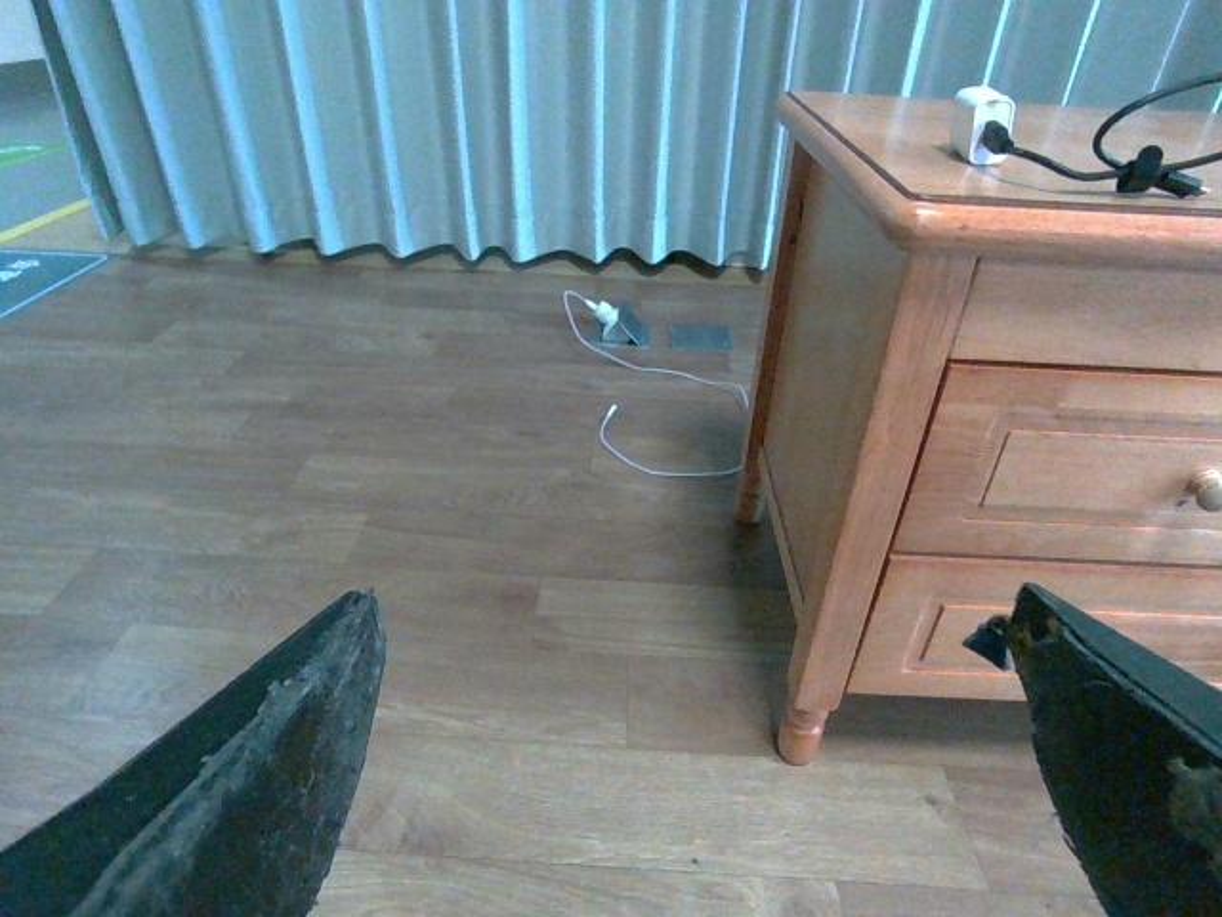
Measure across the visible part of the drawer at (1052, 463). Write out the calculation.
Actual size ≈ 18.3 cm
Edge pixels: (921, 458), (1199, 470)
Size in the image = √((1199 - 921)² + (470 - 458)²) = 278 px
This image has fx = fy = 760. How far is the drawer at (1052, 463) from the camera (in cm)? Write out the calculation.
Distance from the camera = focal length × actual size / size in the image = 760 × 18.3 / 278 = 50.0 cm
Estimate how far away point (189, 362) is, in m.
1.332
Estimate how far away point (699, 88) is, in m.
1.558
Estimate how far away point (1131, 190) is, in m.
0.406
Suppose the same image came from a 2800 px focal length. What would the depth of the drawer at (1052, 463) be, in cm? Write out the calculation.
Distance from the camera = focal length × actual size / size in the image = 2800 × 18.3 / 278 = 184.3 cm
